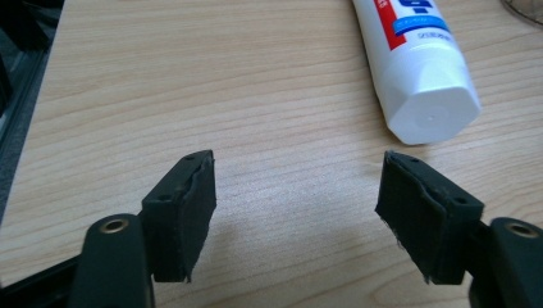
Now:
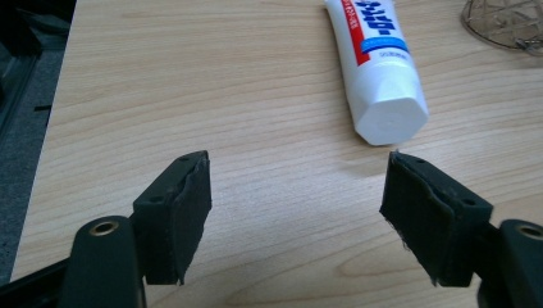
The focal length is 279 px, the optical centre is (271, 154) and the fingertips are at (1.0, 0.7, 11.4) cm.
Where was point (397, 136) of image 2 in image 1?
[438, 134]
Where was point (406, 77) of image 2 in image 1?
[453, 62]
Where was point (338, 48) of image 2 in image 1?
[362, 32]
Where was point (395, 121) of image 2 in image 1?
[437, 115]
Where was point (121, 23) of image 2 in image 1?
[117, 7]
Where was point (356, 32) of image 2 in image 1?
[385, 12]
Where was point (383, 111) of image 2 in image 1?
[424, 103]
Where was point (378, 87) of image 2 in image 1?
[418, 75]
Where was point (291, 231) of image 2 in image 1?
[312, 248]
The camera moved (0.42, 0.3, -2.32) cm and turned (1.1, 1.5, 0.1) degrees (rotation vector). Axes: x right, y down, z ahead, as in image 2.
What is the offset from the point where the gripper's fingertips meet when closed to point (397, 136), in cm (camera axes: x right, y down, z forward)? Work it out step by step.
In image 1: (438, 134)
Lens distortion: small
With the camera's turn undone = (438, 134) rotated by (-1.1, -1.5, -0.1) degrees = (428, 139)
Shift in x = 428 - 397 = 31 px
Pixels from centre = 428 - 271 = 157 px
Depth = (focal length × move right - pixels from centre × move ahead) / shift = (279 × 0.42 - 157 × (-2.32)) / 31 = (117.18 - (-364.24)) / 31 = 481.42 / 31 = 15.5 cm
Right of the camera = (x - centre x) × depth / focal length = (397 - 271) × 15.5 / 279 = 7.0 cm
Down from the camera = (y - centre y) × depth / focal length = (136 - 154) × 15.5 / 279 = -1.0 cm
From the fingertips = (right, down, depth) - fingertips = (7.0, -1.0, 15.5) - (1.0, 0.7, 11.4) = (6.0, -1.7, 4.1) cm
Between the fingers? no
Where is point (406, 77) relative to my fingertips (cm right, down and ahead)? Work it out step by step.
In image 1: (453, 62)
Lens distortion: small
With the camera's turn undone = (453, 62) rotated by (-1.1, -1.5, -0.1) degrees = (442, 69)
Shift in x = 442 - 406 = 36 px
Pixels from centre = 442 - 271 = 171 px
Depth = (focal length × move right - pixels from centre × move ahead) / shift = (279 × 0.42 - 171 × (-2.32)) / 36 = (117.18 - (-396.72)) / 36 = 513.9 / 36 = 14.3 cm
Right of the camera = (x - centre x) × depth / focal length = (406 - 271) × 14.3 / 279 = 6.9 cm
Down from the camera = (y - centre y) × depth / focal length = (77 - 154) × 14.3 / 279 = -3.9 cm
From the fingertips = (right, down, depth) - fingertips = (6.9, -3.9, 14.3) - (1.0, 0.7, 11.4) = (5.9, -4.6, 2.9) cm
Between the fingers? no
